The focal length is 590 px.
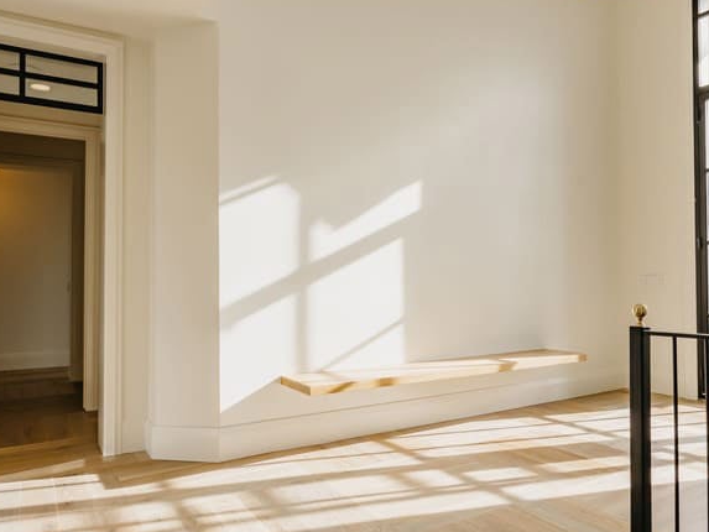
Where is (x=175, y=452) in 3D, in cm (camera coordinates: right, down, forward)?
(-103, 109, 355)

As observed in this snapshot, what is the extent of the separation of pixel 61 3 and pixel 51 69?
0.54 metres

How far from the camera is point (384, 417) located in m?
4.05

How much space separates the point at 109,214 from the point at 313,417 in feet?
5.79

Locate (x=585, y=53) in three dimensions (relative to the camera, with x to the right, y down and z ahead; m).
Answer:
(2.13, -1.95, 5.20)

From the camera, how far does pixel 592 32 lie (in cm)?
525

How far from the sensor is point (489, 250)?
4.58 m

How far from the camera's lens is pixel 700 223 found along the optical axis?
15.3 feet

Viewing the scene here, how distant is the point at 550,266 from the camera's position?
4902 millimetres

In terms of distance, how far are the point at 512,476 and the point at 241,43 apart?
2.96 meters

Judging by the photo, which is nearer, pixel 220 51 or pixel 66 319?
pixel 220 51

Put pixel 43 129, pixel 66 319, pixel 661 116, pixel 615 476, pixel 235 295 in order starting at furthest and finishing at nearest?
pixel 66 319 > pixel 661 116 > pixel 43 129 > pixel 235 295 > pixel 615 476

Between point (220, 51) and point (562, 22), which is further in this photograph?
point (562, 22)

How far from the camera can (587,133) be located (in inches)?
204

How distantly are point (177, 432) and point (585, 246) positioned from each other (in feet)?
12.0

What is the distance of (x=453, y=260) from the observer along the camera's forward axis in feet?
14.4

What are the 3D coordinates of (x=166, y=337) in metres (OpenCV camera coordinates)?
(-1.09, 0.42, 3.57)

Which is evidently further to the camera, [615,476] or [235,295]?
[235,295]

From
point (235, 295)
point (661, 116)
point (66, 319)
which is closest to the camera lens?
point (235, 295)

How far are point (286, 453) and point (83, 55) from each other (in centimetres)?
272

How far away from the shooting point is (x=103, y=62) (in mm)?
3798

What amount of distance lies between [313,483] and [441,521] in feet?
2.62

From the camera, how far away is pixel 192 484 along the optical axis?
316 centimetres
